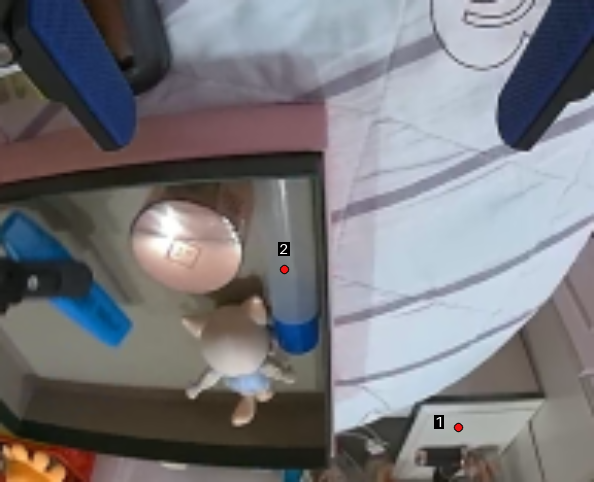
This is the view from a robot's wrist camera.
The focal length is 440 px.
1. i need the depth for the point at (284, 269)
21.3 centimeters.
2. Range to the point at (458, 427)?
87.2 centimeters.
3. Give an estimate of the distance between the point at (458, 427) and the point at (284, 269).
85.4 centimeters.
